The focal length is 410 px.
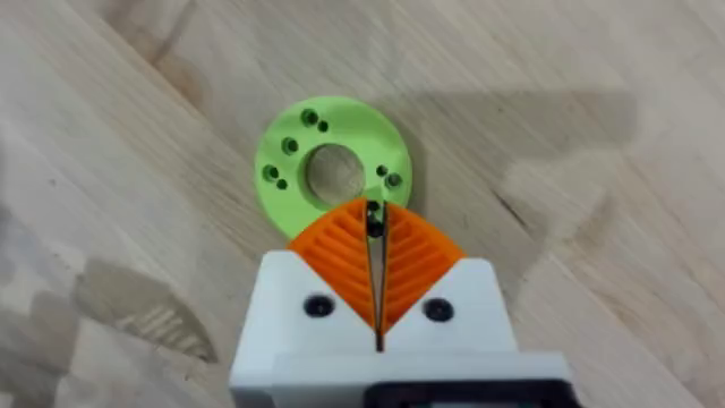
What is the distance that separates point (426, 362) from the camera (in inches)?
4.38

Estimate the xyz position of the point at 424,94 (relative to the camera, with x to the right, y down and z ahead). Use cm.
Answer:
(2.9, -5.3, 21.3)

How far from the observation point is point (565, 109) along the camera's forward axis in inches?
8.23

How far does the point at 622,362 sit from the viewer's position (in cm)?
22.8

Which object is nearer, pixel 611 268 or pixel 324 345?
pixel 324 345

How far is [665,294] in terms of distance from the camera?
0.721 feet

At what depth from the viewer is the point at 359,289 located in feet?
0.511

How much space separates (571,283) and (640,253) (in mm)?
38

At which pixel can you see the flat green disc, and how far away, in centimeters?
(334,170), 21.3 centimeters

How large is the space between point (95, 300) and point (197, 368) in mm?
73

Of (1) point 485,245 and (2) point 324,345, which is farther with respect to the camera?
(1) point 485,245

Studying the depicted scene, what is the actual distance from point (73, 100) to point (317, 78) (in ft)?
0.447

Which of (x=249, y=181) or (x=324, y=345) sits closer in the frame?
(x=324, y=345)

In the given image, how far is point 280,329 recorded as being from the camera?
0.132 metres

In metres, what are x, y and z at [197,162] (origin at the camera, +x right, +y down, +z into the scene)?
(-0.093, -0.019, 0.227)

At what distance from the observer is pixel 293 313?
138 millimetres

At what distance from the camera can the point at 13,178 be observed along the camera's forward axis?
9.31 inches

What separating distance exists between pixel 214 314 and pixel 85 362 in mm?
92
